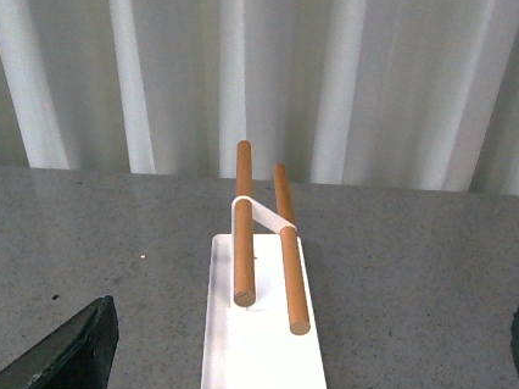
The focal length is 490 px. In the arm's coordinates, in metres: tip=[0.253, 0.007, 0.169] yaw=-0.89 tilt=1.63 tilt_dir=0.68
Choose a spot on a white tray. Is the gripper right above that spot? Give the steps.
White tray: at (261, 370)
Spot straight below the gripper: below the image
Offset right in the image ≈ -0.004 m
Offset up in the image ≈ 0.243 m
Image right, in the arm's axes = (cos(yaw), sin(yaw)) = (cos(-0.89), sin(-0.89)) = (0.629, -0.777)
Image up, in the arm's axes = (-sin(yaw), cos(yaw)) = (0.777, 0.629)
Move = offset right × image right + offset up × image up = -0.004 × (0.629, -0.777) + 0.243 × (0.777, 0.629) = (0.186, 0.156) m
Target = tip + move = (0.253, 0.007) + (0.186, 0.156) = (0.439, 0.163) m
Distance to move = √(0.186² + 0.156²) = 0.243 m
Lined up (within 0.02 m)? 0.243 ≥ 0.02, so no
